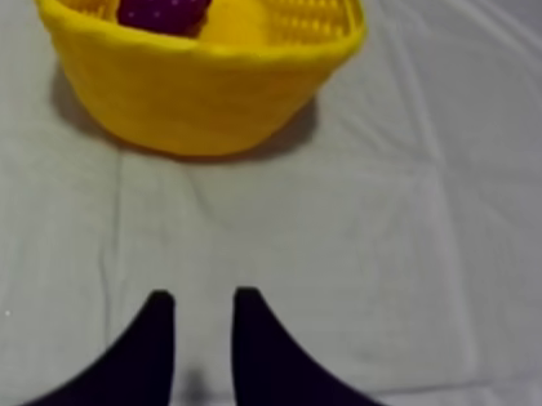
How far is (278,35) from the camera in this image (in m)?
0.37

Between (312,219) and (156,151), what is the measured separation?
106 mm

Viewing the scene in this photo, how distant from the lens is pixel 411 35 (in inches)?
17.37

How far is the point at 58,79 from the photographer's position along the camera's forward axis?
1.034 feet

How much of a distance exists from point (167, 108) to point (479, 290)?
0.771 feet

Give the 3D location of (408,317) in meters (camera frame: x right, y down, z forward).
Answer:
(0.085, 0.071, 0.296)

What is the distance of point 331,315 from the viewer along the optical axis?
0.28 m

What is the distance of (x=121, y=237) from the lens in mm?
273

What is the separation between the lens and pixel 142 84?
0.24 m

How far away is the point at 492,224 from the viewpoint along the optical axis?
35.3cm

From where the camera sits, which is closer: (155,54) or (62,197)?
(155,54)

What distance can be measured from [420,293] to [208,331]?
0.14m

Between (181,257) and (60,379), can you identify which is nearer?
(60,379)

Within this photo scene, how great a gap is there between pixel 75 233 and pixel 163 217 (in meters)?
0.05

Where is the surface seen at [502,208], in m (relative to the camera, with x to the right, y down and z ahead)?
(0.183, 0.005, 0.365)

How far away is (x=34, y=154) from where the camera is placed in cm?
28.3

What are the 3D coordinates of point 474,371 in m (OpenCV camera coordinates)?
(0.132, 0.107, 0.290)

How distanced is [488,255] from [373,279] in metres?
0.10

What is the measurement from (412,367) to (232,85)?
0.627 ft

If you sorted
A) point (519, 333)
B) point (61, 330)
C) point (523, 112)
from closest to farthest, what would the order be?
point (61, 330) → point (519, 333) → point (523, 112)

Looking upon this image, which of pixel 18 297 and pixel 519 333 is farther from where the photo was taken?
pixel 519 333

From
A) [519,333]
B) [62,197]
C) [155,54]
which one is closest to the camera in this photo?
[155,54]

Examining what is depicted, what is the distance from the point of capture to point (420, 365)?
282mm
